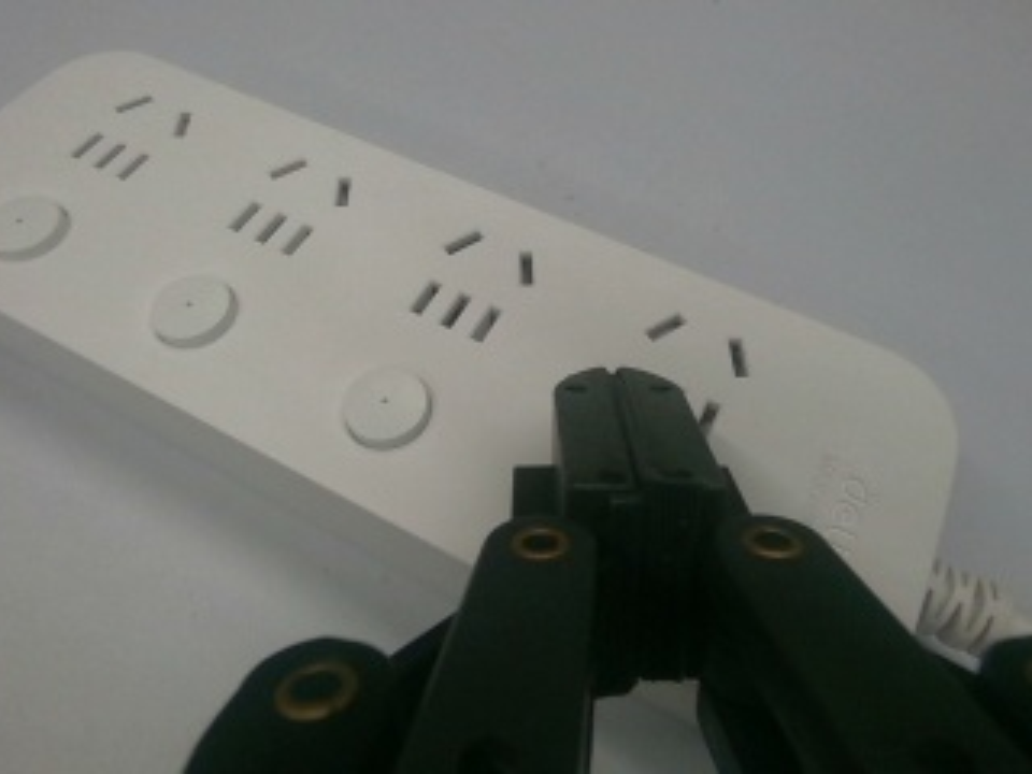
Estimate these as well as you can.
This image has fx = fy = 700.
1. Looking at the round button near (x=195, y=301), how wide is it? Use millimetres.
15mm
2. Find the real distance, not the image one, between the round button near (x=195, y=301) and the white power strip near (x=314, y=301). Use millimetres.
21mm
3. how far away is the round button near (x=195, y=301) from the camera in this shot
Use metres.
0.125m
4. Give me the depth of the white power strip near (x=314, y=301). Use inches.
5.0in
